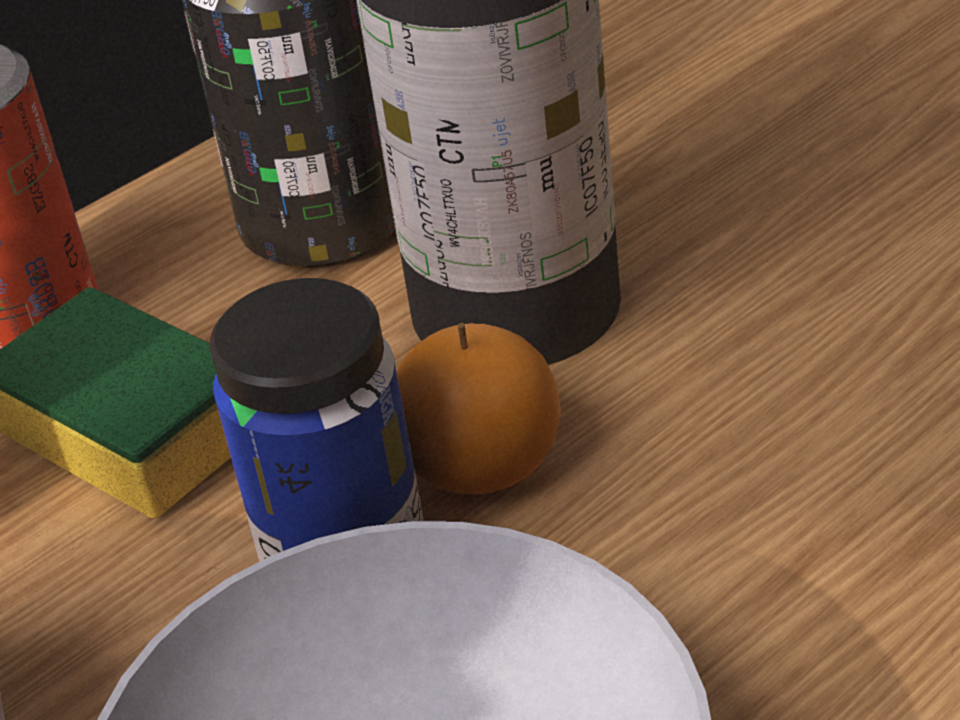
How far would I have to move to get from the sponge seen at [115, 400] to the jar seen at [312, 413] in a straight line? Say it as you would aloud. thirteen centimetres
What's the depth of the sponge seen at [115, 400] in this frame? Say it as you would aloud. sixty-six centimetres
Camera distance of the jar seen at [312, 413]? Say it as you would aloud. fifty-six centimetres
